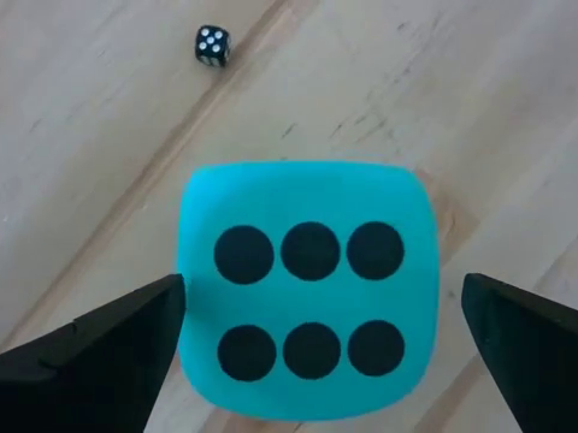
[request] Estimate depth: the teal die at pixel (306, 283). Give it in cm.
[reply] 11.0 centimetres
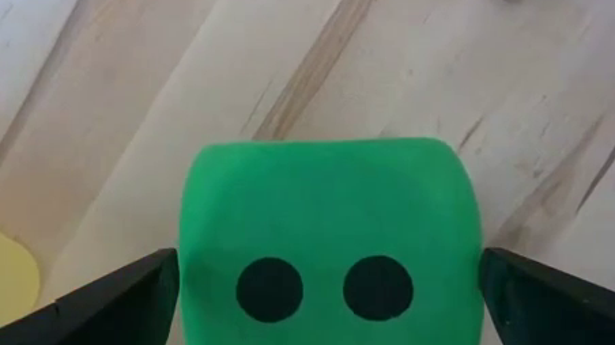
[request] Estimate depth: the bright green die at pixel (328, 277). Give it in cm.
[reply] 10.9 centimetres
